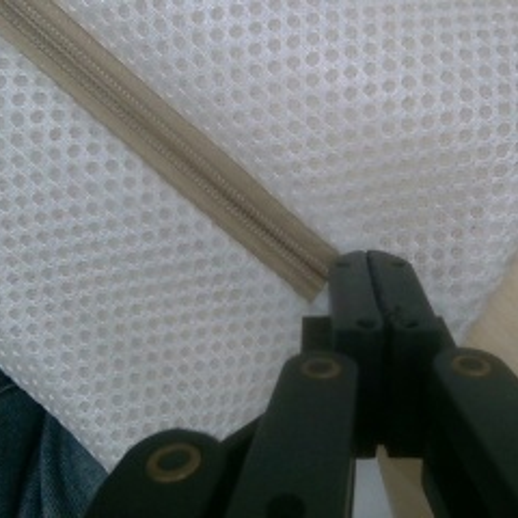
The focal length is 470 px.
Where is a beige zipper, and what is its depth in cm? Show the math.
Location: (147, 134)
Edge pixels: (136, 151), (174, 108)
Size in pixels = sqrt((174 - 136)^2 + (151 - 108)^2) = 57 px
Real size ≈ 1.4 cm
Depth = focal length * real size / size in pixels = 470 * 1.4 / 57 = 11.5 cm
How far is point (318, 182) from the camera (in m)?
0.110
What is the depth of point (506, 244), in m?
0.108
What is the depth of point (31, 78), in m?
0.114
